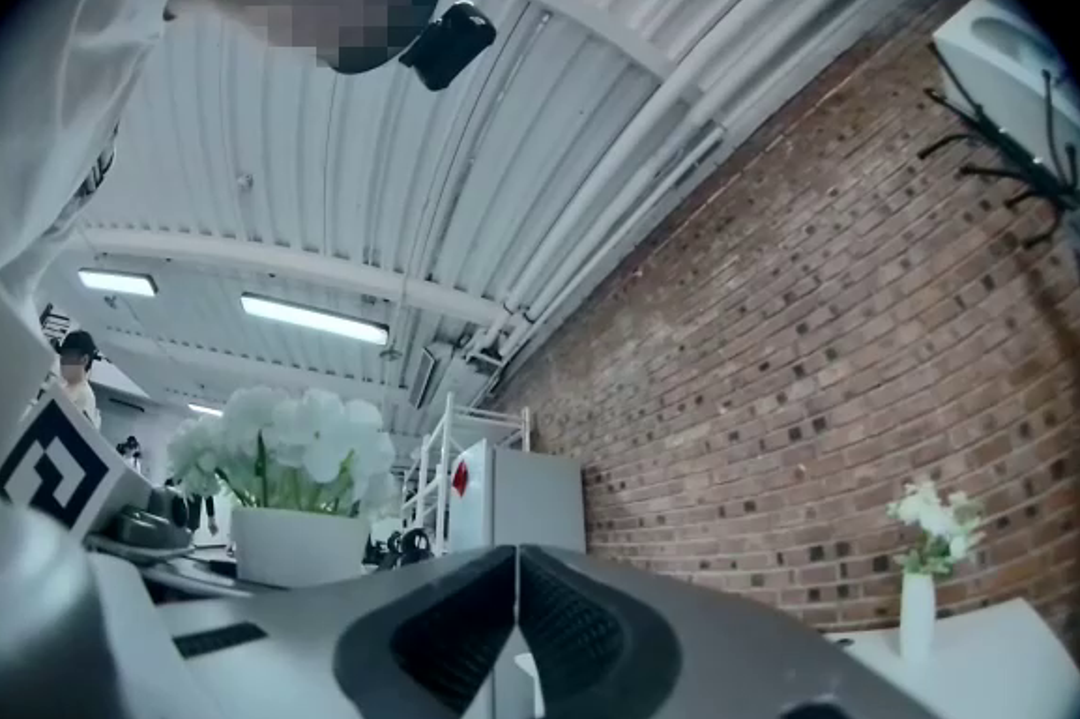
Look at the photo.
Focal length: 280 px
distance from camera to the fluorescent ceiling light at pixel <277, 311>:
166.8 centimeters
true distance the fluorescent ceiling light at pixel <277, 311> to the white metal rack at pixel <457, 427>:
162.9 centimeters
